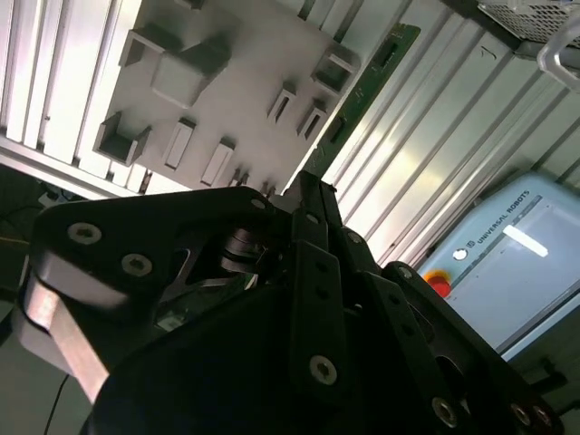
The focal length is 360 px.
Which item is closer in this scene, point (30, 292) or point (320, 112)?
point (30, 292)

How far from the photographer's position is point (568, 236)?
1.440 feet

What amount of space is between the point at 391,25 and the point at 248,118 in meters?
0.167

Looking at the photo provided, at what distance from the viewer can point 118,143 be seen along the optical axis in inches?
14.93

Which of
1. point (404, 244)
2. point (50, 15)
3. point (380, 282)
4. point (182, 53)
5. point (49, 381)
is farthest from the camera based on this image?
point (49, 381)

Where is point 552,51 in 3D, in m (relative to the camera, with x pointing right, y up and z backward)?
(0.171, 0.106, -0.231)

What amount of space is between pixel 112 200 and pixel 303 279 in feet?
0.164

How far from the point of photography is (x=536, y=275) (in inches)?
18.62

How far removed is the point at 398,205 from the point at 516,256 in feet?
0.545

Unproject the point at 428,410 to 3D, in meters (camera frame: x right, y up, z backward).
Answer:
(0.025, -0.035, -0.065)

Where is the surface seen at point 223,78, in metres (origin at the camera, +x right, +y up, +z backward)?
(-0.066, 0.137, -0.359)

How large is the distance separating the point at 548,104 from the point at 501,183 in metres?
0.096

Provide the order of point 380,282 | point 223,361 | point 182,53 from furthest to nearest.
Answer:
point 182,53
point 380,282
point 223,361

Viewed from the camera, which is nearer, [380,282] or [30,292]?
[30,292]

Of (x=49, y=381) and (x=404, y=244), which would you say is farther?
(x=49, y=381)

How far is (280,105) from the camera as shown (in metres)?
0.360

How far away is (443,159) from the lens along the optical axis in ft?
1.358

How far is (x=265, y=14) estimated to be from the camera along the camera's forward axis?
332 mm

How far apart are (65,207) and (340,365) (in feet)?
0.220

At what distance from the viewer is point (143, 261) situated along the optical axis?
0.076 metres

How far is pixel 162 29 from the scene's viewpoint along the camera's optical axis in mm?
337

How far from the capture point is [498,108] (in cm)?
38.3

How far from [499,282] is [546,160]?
0.165 m
